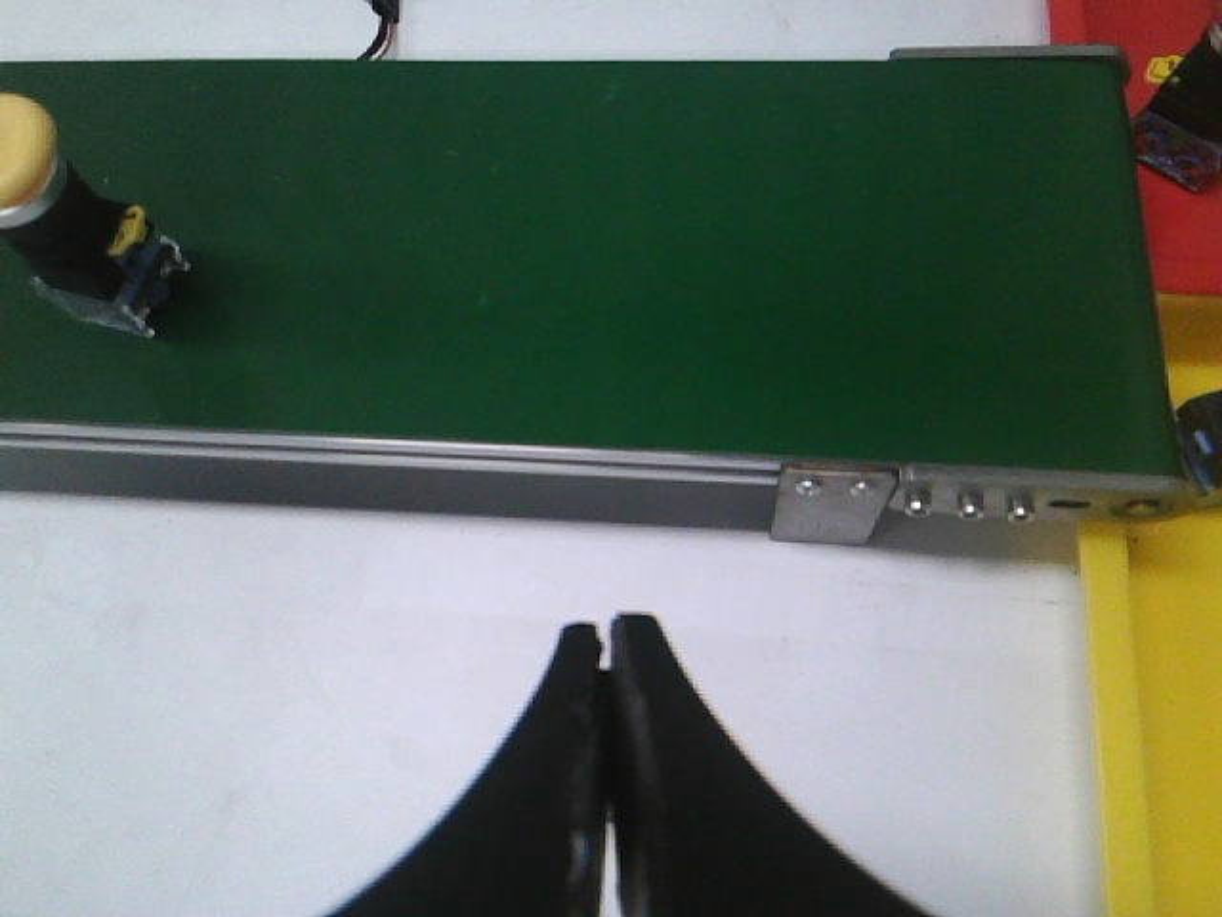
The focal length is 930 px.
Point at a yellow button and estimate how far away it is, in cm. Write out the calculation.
Position in the image: (27, 128)
Edges: (28, 100), (28, 201)
Apparent size = 201 - 100 = 101 px
Actual size ≈ 2.7 cm
Distance = focal length * actual size / apparent size = 930 * 2.7 / 101 = 24.9 cm
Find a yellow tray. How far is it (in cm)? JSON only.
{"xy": [1152, 574], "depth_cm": 31.1}
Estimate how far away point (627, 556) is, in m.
0.334
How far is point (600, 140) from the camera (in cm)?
31.9
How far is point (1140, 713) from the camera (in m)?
0.296
